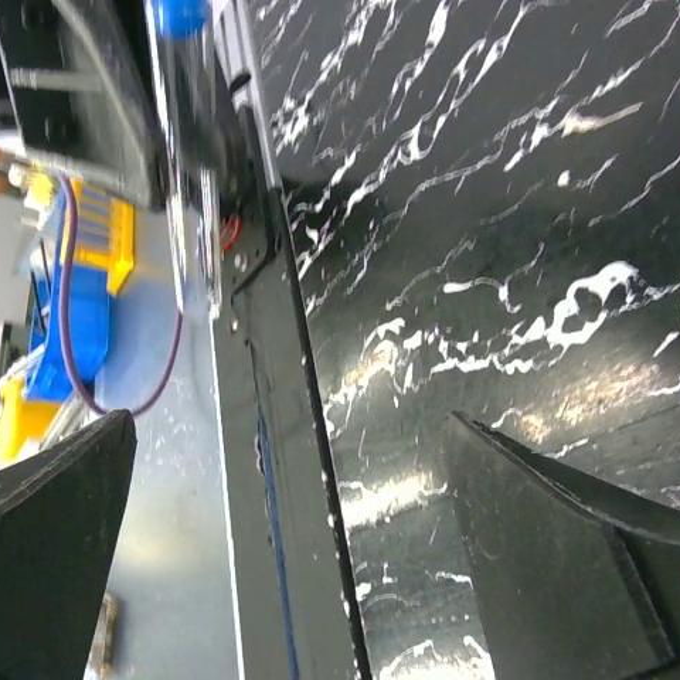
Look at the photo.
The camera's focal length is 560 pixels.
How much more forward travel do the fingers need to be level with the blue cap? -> 60mm
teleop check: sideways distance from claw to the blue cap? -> left: 24mm
